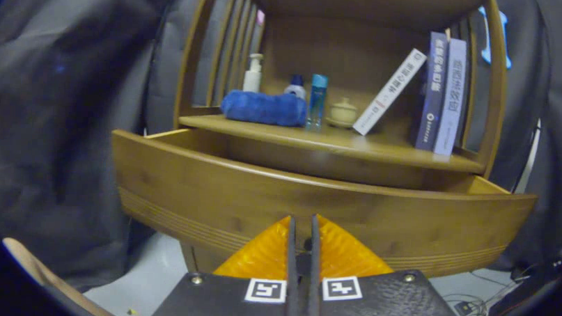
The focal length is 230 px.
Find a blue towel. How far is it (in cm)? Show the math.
Position in the image: (254, 107)
Edge pixels: (221, 105), (305, 111)
Span in the image = sqrt((305 - 221)**2 + (111 - 105)**2) = 84 px
True span ~ 16.7 cm
Depth = focal length * true span / span in the image = 230 * 16.7 / 84 = 45.7 cm
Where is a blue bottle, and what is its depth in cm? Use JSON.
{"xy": [319, 79], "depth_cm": 55.4}
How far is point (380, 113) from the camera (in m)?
0.46
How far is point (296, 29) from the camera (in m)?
0.64
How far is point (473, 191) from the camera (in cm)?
27.5
